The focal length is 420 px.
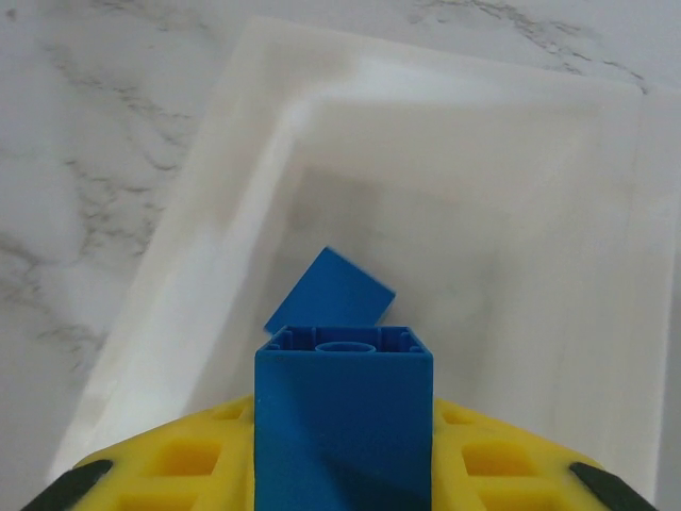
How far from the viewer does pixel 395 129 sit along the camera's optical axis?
0.145m

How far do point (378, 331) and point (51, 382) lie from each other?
164 millimetres

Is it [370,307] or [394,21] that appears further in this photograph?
[394,21]

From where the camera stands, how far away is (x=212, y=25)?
0.231 meters

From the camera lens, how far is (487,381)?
0.550 ft

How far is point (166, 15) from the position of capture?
23.5 cm

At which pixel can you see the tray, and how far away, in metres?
[213, 213], 0.123 metres

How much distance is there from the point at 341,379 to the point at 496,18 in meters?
0.225

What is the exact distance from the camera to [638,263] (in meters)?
0.100

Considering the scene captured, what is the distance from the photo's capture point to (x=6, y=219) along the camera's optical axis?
0.207 meters

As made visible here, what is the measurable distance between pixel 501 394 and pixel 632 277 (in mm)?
78

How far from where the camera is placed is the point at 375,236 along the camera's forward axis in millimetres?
189

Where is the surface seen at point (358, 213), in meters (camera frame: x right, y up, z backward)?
(0.008, 0.021, -0.191)

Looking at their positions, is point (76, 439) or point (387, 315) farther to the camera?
point (387, 315)

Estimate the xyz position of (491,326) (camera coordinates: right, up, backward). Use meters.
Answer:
(0.063, -0.028, -0.174)

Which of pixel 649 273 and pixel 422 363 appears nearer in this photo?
pixel 422 363

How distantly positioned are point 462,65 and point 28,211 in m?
0.212

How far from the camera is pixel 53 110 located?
223 mm
